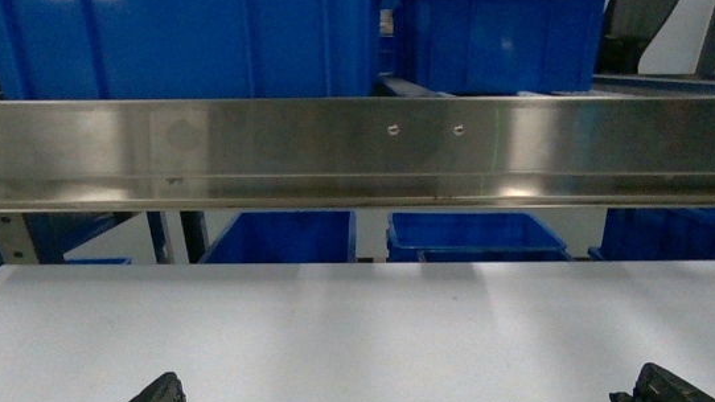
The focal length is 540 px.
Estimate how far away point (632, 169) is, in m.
0.492
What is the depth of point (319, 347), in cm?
45.3
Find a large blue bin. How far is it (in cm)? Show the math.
Position in the image: (480, 37)
Endpoints: (395, 38), (599, 38)
Apparent size = 599 - 395 = 204 px
Actual size ≈ 34.3 cm
Distance = focal length * actual size / apparent size = 540 * 34.3 / 204 = 90.8 cm
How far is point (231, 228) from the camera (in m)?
1.356
